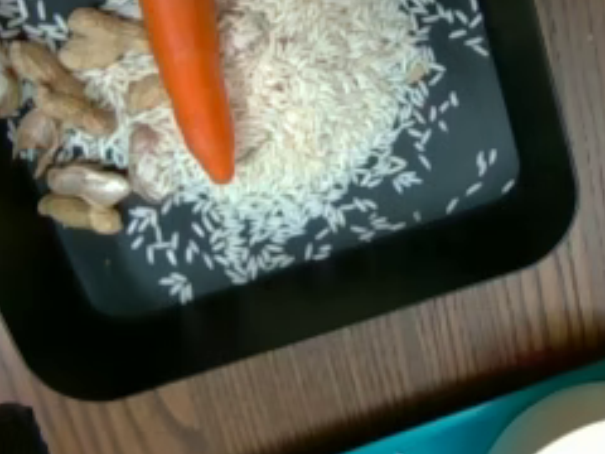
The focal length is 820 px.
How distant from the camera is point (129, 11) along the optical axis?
0.913 ft

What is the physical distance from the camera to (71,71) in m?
0.283

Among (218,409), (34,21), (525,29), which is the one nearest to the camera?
(525,29)

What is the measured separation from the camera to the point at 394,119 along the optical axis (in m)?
0.288

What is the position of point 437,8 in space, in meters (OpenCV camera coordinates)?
(0.047, -0.075, 0.275)

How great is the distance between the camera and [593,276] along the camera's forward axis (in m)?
0.312

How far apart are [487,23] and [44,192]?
164 millimetres

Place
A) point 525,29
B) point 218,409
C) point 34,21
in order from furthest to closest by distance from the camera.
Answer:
point 218,409
point 34,21
point 525,29

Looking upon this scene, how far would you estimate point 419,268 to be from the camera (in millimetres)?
295

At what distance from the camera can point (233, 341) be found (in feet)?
0.964

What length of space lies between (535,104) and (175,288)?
146 millimetres

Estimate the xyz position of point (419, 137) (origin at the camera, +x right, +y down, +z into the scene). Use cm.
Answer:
(4.2, -3.2, 29.1)

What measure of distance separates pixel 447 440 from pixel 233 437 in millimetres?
85

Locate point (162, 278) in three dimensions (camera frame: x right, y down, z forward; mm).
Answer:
(-49, 18, 311)

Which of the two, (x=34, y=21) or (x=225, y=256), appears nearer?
(x=34, y=21)

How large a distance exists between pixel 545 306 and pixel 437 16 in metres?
0.123

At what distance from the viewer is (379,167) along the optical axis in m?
0.295

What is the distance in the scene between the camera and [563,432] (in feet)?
0.950

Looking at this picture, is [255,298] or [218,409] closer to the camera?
[255,298]

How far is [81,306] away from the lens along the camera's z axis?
312 mm

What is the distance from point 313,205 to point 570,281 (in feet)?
0.346

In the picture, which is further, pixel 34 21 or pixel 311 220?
pixel 311 220

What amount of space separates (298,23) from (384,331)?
12.4 cm
